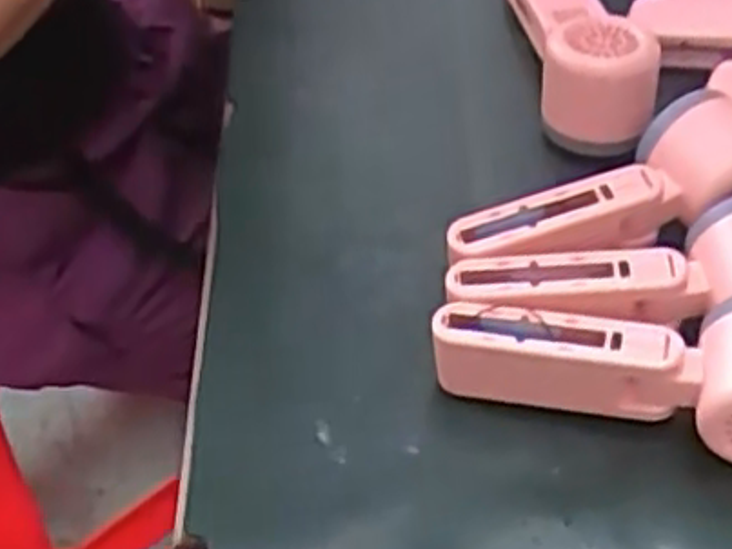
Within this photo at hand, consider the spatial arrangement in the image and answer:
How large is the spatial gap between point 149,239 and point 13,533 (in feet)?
1.41

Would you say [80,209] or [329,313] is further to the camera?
[80,209]

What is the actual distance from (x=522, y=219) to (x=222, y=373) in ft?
0.49

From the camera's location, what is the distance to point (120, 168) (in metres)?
0.79

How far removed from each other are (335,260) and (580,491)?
0.14m

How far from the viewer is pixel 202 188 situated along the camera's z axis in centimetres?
80.4

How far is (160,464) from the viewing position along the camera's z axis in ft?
4.44

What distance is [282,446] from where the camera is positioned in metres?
0.48

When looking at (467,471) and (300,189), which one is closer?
(467,471)

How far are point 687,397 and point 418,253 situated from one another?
14.2 centimetres

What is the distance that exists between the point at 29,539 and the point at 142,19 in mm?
511

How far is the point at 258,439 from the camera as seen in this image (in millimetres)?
487

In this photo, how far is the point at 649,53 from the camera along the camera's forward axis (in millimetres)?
543

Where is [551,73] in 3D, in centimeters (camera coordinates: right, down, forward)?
(9.1, -9.9, 54.8)

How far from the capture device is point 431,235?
1.736ft

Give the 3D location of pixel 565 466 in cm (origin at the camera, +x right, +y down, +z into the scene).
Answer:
(8.3, 8.0, 45.7)

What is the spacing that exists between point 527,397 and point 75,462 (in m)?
1.01

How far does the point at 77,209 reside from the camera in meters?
0.77

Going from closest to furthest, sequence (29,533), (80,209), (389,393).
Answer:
1. (389,393)
2. (80,209)
3. (29,533)

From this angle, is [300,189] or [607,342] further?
[300,189]

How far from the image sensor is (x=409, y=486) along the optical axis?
0.46 meters

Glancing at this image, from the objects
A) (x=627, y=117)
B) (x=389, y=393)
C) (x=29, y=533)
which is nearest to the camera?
(x=389, y=393)

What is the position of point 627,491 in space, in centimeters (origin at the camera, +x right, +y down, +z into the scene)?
(10.7, 8.9, 45.0)
